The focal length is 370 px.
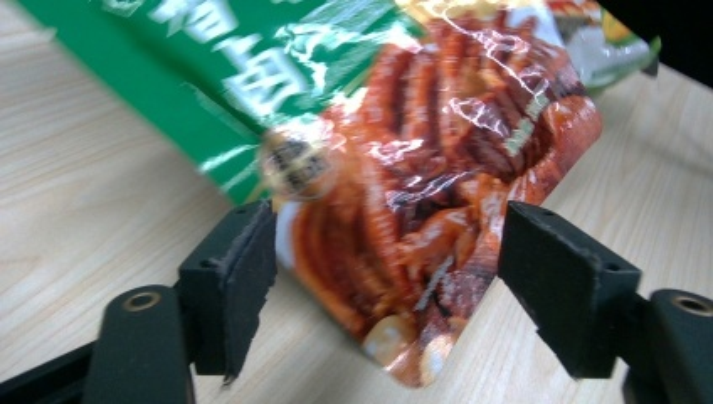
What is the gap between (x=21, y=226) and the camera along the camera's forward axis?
0.14 meters

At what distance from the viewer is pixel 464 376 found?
13.6 cm

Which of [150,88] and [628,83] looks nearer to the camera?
[150,88]

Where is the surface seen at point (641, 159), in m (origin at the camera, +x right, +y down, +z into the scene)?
(0.194, -0.029, 0.244)

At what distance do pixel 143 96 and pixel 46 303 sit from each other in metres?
0.08

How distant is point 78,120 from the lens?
170mm

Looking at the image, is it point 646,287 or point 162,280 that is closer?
point 162,280

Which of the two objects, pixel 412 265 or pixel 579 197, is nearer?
pixel 412 265

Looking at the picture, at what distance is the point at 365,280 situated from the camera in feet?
0.42

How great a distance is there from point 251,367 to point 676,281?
0.690 feet

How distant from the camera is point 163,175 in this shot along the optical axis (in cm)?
16.2

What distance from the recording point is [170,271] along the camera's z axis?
0.451ft

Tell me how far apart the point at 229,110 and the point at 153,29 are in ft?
0.12

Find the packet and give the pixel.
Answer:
(421, 152)

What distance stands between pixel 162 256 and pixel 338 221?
0.07 m

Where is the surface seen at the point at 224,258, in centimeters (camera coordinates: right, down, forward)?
(-2.4, 1.1, 6.8)

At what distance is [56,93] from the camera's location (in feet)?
0.58

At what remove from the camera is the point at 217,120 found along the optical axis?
0.13 meters
